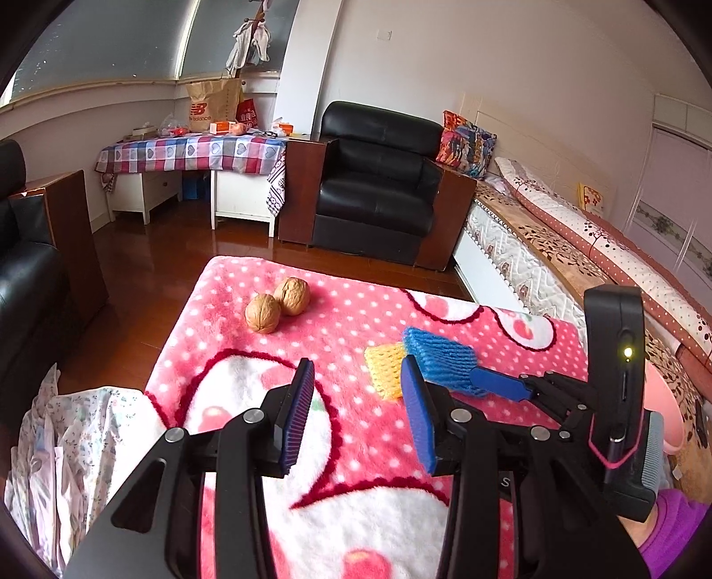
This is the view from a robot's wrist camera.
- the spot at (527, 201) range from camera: 113.7 centimetres.
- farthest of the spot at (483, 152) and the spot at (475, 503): The spot at (483, 152).
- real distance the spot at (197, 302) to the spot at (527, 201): 143.5 centimetres.
